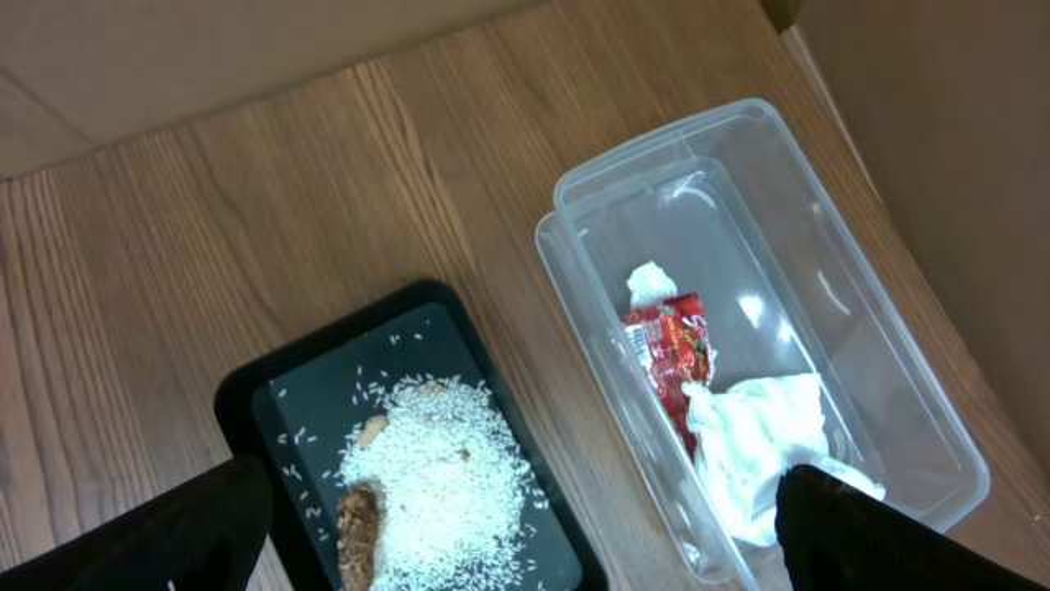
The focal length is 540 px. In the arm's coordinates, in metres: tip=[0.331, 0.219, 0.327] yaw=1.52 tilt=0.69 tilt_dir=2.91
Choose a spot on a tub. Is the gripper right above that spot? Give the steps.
Tub: at (788, 247)
Where the gripper would land: (464, 433)
Gap right in the picture ≈ 0.265 m
Gap up in the picture ≈ 0.154 m
Picture right, in the arm's axes = (cos(yaw), sin(yaw)) = (cos(1.52), sin(1.52)) = (0.051, 0.999)
Picture up, in the arm's axes = (-sin(yaw), cos(yaw)) = (-0.999, 0.051)
Move = gap right × picture right + gap up × picture up = 0.265 × (0.051, 0.999) + 0.154 × (-0.999, 0.051) = (-0.140, 0.273) m
New position = tip + move = (0.331, 0.219) + (-0.140, 0.273) = (0.191, 0.492) m
Distance to move = √((-0.140)² + 0.273²) = 0.307 m
Lined up (within 0.02 m)? 0.307 ≥ 0.02, so no
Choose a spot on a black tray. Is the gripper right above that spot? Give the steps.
Black tray: at (296, 386)
Where the gripper would land: (464, 433)
Gap right in the picture ≈ -0.129 m
Gap up in the picture ≈ 0.034 m
Picture right, in the arm's axes = (cos(yaw), sin(yaw)) = (cos(1.52), sin(1.52)) = (0.051, 0.999)
Picture up, in the arm's axes = (-sin(yaw), cos(yaw)) = (-0.999, 0.051)
Move = gap right × picture right + gap up × picture up = -0.129 × (0.051, 0.999) + 0.034 × (-0.999, 0.051) = (-0.041, -0.127) m
New position = tip + move = (0.331, 0.219) + (-0.041, -0.127) = (0.290, 0.092) m
Distance to move = √((-0.041)² + (-0.127)²) = 0.133 m
Lined up (within 0.02 m)? 0.133 ≥ 0.02, so no
